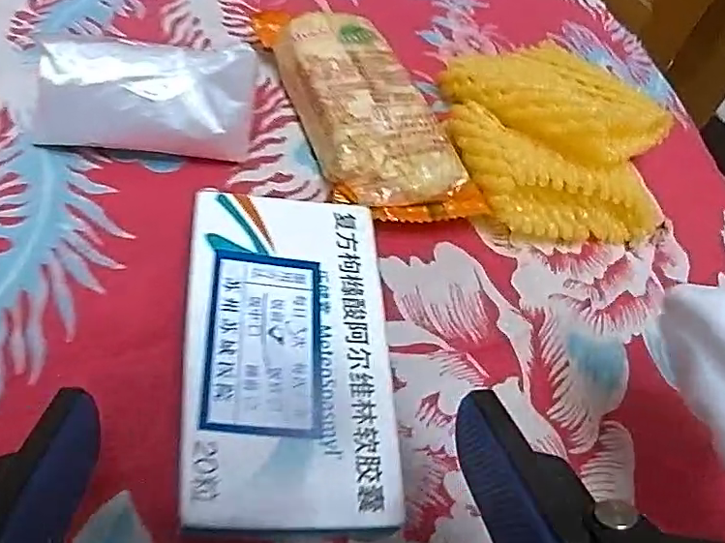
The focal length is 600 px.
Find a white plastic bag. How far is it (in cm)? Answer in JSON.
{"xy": [145, 100], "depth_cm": 17.1}
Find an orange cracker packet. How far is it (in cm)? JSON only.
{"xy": [368, 114], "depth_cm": 19.0}
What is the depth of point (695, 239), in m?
0.22
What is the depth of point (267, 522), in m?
0.11
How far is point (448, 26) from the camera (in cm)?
27.1
